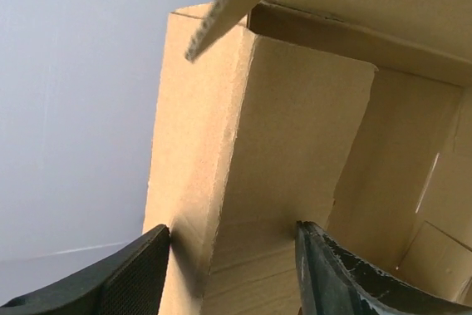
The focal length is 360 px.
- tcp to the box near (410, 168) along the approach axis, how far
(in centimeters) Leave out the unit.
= 11.3
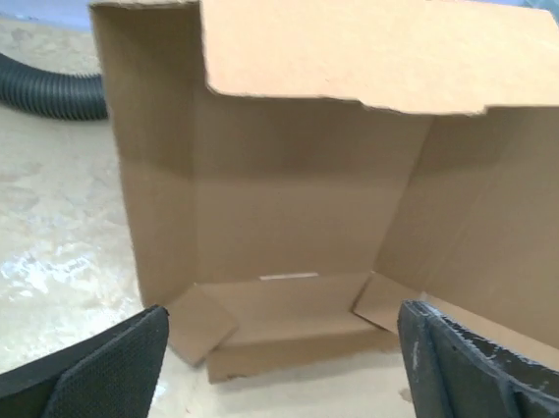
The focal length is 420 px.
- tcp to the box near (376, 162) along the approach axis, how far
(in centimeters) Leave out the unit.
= 18.9
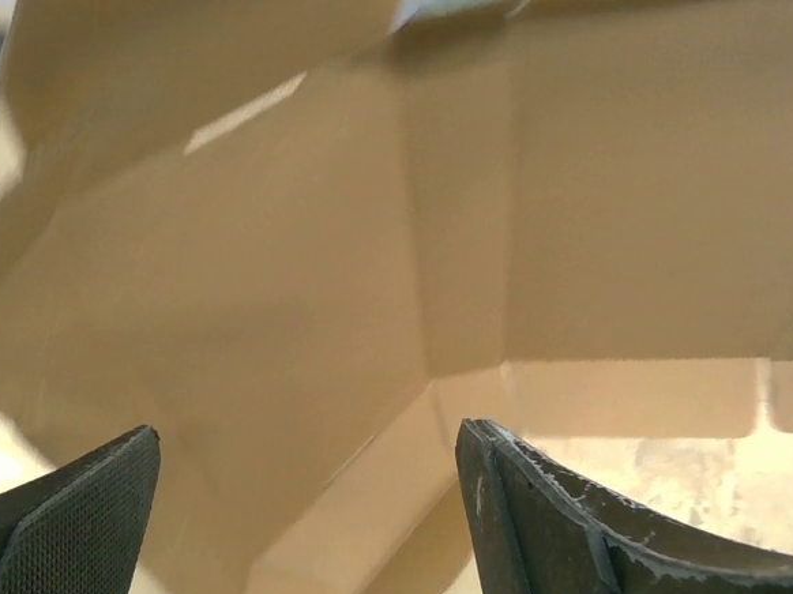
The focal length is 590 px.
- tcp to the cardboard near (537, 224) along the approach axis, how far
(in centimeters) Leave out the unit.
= 20.1
